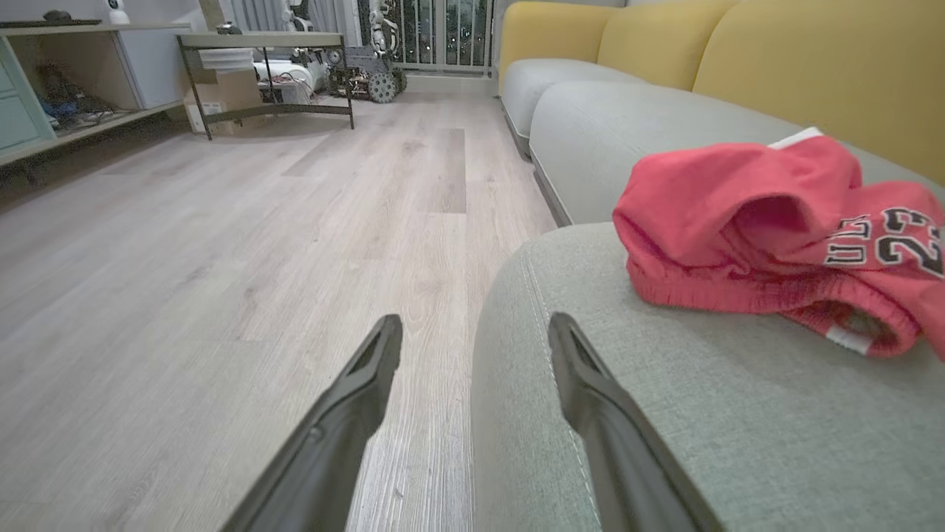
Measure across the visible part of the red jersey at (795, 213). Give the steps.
True size ~ 10.8 cm
Edge pixels: (772, 313), (814, 135)
Size in pixels = sqrt((814 - 772)**2 + (313 - 135)**2) = 183 px
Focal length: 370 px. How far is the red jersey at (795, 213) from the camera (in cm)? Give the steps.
Distance from the camera = focal length * true size / size in pixels = 370 * 10.8 / 183 = 21.8 cm
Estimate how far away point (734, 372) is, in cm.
20.4
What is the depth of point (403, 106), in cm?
287.7
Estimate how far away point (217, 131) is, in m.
1.97
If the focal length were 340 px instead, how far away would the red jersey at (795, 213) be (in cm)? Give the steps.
Distance from the camera = focal length * true size / size in pixels = 340 * 10.8 / 183 = 20.1 cm
